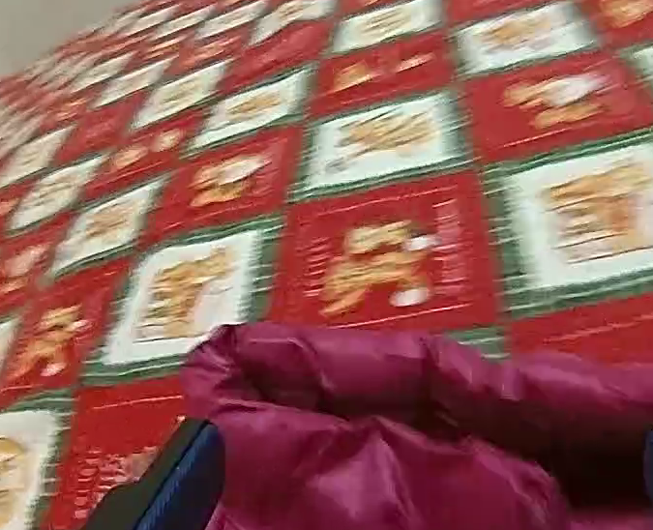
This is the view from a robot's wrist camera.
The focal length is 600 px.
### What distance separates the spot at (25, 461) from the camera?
I'd estimate 23.5 centimeters.

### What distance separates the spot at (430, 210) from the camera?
I'd estimate 24.3 centimeters.

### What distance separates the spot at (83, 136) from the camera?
I'd estimate 50.0 centimeters.

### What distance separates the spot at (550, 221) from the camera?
I'd estimate 21.4 centimeters.

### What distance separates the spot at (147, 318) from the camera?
I'd estimate 26.4 centimeters.

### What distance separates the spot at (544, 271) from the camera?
I'd estimate 19.9 centimeters.

